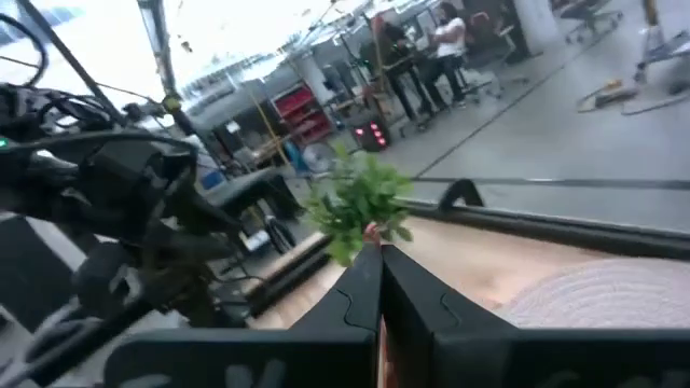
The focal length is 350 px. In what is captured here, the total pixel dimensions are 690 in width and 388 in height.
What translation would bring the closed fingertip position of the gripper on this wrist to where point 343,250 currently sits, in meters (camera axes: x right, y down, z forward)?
(-0.014, 0.046, 0.305)

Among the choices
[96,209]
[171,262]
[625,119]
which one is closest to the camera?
[96,209]

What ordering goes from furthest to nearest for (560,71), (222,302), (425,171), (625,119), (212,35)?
(212,35), (560,71), (425,171), (625,119), (222,302)

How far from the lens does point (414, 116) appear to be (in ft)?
15.12

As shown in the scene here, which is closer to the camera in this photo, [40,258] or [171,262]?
[171,262]

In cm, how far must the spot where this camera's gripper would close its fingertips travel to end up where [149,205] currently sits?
27.7

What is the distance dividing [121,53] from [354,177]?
436.6 cm

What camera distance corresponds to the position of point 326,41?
4375mm

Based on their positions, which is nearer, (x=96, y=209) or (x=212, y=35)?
(x=96, y=209)

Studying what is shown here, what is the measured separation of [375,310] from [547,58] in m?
4.71

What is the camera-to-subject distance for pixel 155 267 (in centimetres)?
32.4

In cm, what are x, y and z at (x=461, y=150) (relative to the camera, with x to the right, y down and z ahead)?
(111.5, -44.3, 336.8)

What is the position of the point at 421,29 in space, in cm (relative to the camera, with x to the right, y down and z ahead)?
(89.4, -199.4, 416.6)

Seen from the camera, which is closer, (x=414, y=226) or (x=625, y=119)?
(x=414, y=226)

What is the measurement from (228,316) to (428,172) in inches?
115.74

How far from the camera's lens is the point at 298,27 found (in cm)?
432.5

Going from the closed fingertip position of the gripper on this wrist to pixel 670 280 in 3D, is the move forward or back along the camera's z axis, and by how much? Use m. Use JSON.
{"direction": "forward", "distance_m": 0.146}

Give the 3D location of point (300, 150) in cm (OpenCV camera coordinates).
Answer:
(-61.9, -62.0, 472.8)

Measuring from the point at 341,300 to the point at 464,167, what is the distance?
312.3 centimetres

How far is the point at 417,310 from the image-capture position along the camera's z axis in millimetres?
66

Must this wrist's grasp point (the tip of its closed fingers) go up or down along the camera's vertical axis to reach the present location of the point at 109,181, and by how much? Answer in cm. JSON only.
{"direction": "up", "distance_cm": 3.1}

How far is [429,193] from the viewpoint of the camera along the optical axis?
2890mm

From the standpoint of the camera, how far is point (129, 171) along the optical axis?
0.29 meters

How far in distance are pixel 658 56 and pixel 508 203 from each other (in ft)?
5.82

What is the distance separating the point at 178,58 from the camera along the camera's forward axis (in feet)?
14.00

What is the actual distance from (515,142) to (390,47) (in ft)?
7.05

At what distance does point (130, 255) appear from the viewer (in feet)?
1.00
